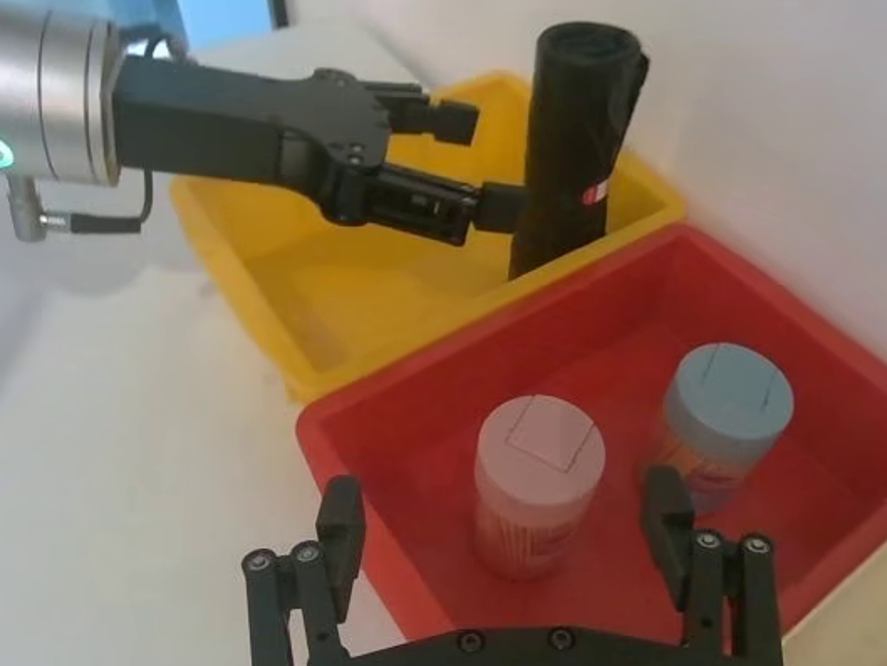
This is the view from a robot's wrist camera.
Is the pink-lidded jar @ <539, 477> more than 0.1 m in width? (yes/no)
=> No
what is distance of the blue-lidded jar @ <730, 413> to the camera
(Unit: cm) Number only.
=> 27
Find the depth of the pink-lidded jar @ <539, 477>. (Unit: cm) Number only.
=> 25
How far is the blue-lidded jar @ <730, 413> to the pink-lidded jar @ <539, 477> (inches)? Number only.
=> 3
